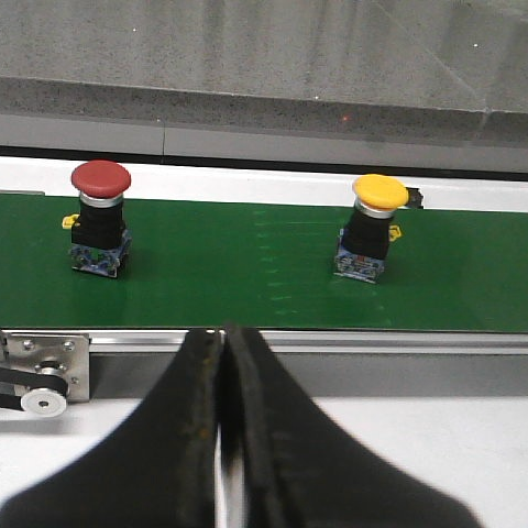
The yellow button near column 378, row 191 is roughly 4 centimeters across.
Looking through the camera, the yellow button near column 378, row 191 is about 37 centimeters away.
